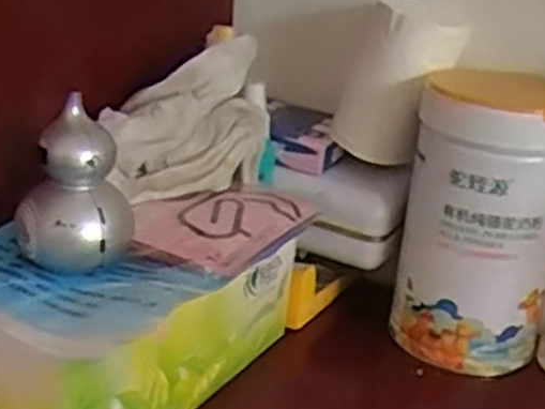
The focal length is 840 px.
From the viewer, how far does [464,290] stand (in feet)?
1.914

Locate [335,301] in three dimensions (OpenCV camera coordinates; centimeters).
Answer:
(5.2, 8.0, 69.3)

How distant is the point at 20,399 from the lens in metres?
0.411

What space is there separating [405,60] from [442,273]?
0.498ft

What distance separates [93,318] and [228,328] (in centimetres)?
12.3

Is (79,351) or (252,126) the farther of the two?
(252,126)

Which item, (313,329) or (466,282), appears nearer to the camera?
(466,282)

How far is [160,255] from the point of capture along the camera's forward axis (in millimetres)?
487

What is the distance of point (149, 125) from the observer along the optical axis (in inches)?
21.86

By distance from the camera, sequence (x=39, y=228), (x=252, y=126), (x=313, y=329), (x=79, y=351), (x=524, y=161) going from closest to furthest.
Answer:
(x=79, y=351)
(x=39, y=228)
(x=524, y=161)
(x=252, y=126)
(x=313, y=329)

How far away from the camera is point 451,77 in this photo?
61.5 centimetres

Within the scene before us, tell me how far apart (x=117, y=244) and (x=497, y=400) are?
0.327 meters

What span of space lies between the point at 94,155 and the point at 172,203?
0.107 metres

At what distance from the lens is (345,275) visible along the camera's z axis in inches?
27.91

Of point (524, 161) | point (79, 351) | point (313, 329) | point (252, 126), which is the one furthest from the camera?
point (313, 329)

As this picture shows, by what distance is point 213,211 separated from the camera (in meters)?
0.542

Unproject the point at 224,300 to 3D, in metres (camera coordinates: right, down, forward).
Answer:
(-0.029, 0.059, 0.515)

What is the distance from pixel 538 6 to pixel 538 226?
0.575 meters

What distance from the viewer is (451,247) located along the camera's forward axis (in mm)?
578

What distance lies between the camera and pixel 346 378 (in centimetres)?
64.4

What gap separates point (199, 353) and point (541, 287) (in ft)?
0.811

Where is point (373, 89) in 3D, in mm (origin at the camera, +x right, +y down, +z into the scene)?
(74, -84, 620)
